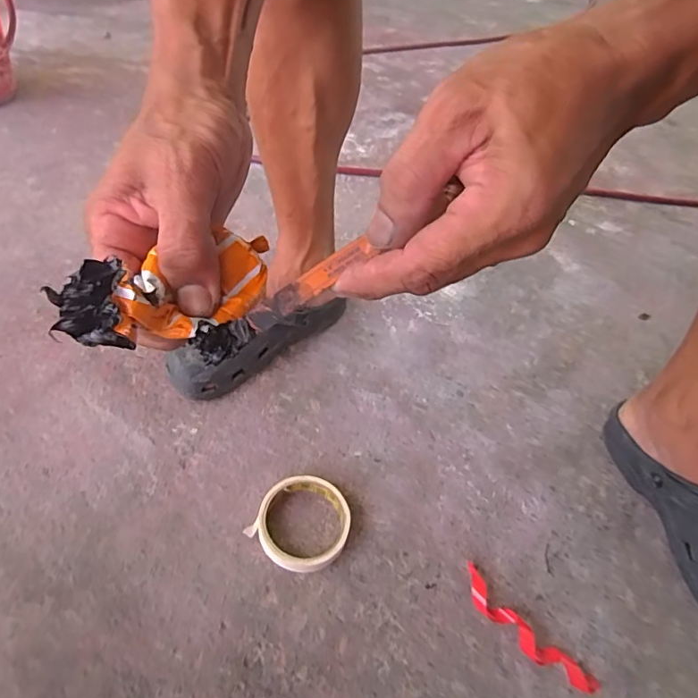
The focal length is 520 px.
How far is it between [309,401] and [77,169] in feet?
2.169

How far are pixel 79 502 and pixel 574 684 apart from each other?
0.488 meters

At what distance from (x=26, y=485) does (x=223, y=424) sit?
0.212 meters

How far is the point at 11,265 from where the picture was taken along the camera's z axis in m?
0.743

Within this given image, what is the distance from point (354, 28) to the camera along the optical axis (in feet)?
1.448

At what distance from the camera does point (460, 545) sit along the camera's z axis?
0.538 m

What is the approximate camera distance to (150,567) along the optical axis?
48.3cm

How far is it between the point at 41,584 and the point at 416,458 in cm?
39.5

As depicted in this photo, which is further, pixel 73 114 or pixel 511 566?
pixel 73 114

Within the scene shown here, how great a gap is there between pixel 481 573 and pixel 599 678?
121 millimetres

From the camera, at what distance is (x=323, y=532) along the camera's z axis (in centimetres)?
52.7

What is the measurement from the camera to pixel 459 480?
0.586 meters

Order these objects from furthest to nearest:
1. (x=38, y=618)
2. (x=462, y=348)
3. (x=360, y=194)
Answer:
(x=360, y=194)
(x=462, y=348)
(x=38, y=618)

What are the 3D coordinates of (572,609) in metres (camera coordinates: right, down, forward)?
(0.209, 0.246, 0.513)

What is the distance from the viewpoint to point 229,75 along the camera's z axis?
10.35 inches

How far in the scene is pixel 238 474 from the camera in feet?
1.825

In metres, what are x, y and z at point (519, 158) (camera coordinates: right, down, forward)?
(0.062, -0.070, 0.195)

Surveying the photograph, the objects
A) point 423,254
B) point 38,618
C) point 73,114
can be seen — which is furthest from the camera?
point 73,114

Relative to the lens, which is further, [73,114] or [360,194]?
[73,114]

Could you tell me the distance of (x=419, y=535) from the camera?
53.7 centimetres

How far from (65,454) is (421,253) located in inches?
19.82

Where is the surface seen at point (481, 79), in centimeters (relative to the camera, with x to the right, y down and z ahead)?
(5.0, -10.3, 20.0)
